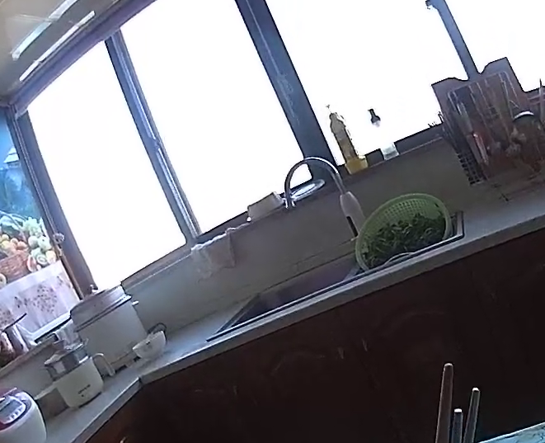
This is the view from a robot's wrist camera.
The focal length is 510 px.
nearer the camera, the point at (421,325) or the point at (81,35)	The point at (421,325)
farther of the point at (35,202) and the point at (372,233)	The point at (35,202)
the point at (492,358) z-depth	1.18 meters
the point at (227,21) depth	2.05 meters
camera-to-point at (367,153) distance	1.81 meters
Euclidean the point at (367,153)–the point at (81,35)	1.53 meters
